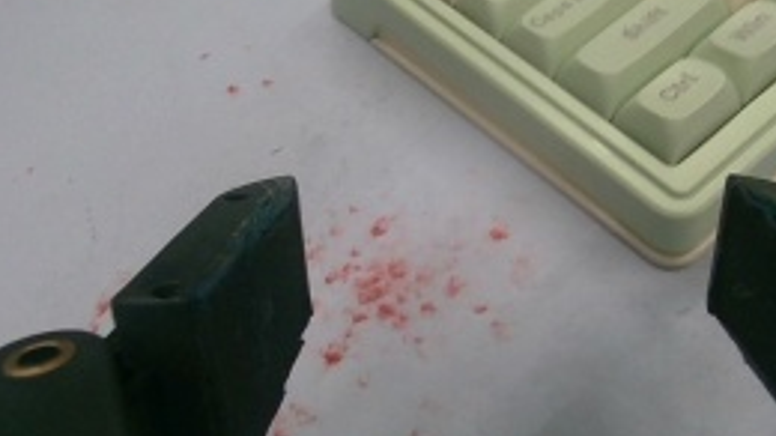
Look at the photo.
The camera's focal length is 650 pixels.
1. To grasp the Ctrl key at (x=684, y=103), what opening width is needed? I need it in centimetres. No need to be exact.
~2 cm.
